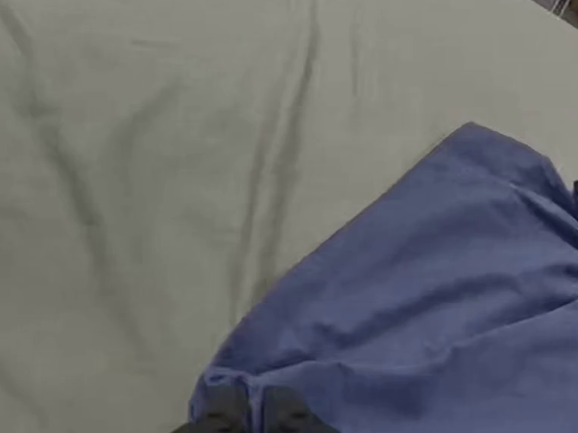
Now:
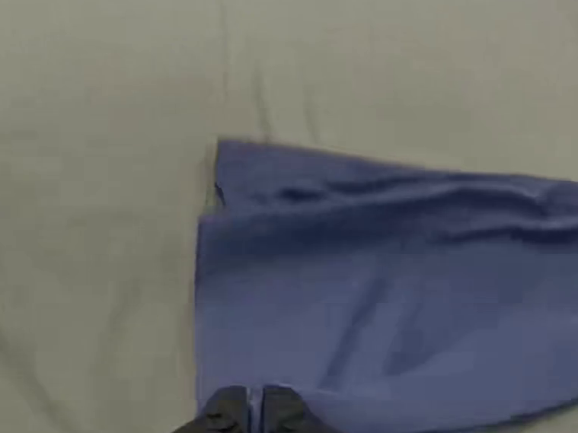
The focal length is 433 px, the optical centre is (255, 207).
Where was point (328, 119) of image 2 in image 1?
[367, 47]
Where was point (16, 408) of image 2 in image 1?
[25, 147]
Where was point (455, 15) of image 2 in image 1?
[495, 29]
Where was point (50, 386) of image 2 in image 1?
[66, 138]
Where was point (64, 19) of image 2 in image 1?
out of view
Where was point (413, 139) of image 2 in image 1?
[438, 83]
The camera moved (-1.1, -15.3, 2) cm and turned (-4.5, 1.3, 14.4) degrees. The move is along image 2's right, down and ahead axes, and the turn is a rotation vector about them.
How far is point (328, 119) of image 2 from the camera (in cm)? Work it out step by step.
In image 1: (367, 47)
Lens distortion: too large to triangulate
Estimated depth ~ 42.5 cm
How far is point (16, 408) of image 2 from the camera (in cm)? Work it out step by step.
In image 1: (25, 147)
Lens distortion: too large to triangulate
Estimated depth ~ 23.9 cm
